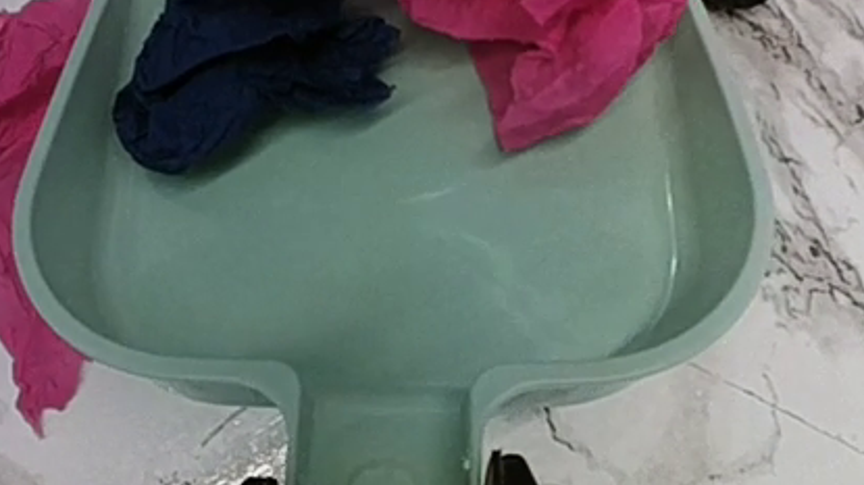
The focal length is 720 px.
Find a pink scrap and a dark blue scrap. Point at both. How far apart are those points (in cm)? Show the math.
Pink scrap: at (561, 15), depth ~ 13.5 cm
Dark blue scrap: at (246, 46), depth ~ 14.4 cm
Difference in the image plane ~ 6.3 cm
Depth difference = 14.4 - 13.5 = 0.9 cm
Total distance = sqrt(difference in the image plane**2 + depth difference**2) = sqrt(6.3**2 + 0.9**2) = 6.4 cm
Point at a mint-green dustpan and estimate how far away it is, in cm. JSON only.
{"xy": [386, 277], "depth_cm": 14.0}
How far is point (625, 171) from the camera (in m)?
0.14
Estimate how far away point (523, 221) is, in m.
0.14
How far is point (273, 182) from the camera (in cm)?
15.1
